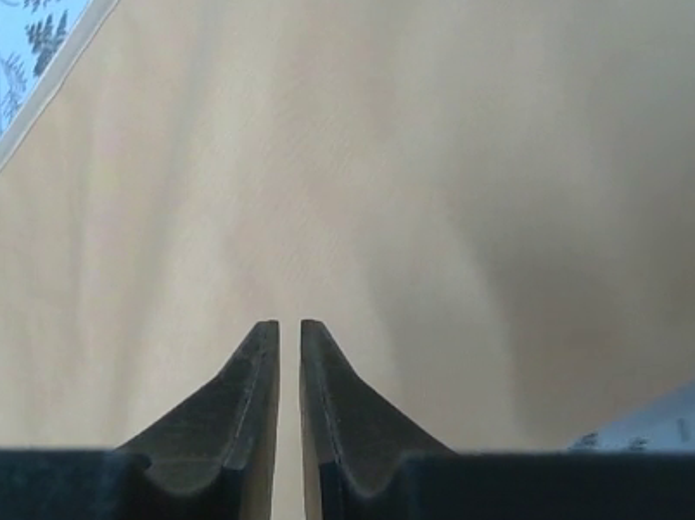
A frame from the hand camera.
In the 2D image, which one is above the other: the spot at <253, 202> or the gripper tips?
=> The spot at <253, 202>.
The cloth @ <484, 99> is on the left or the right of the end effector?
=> Right.
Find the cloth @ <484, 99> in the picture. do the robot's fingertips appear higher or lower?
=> Lower.
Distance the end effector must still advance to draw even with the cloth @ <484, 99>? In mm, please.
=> About 77 mm.
